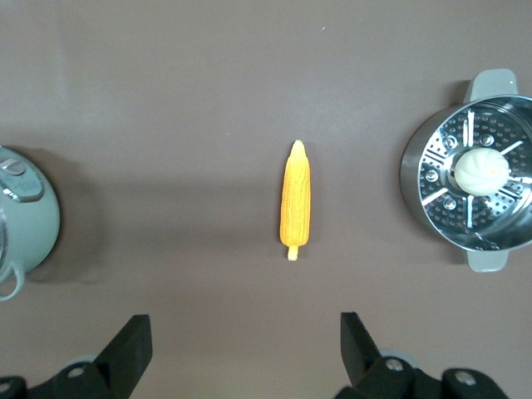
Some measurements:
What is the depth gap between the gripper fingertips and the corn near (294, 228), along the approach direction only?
Approximately 372 millimeters
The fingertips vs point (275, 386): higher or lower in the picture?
Higher
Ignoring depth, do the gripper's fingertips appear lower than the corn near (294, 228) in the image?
Yes
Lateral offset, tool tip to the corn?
Right 59 millimeters
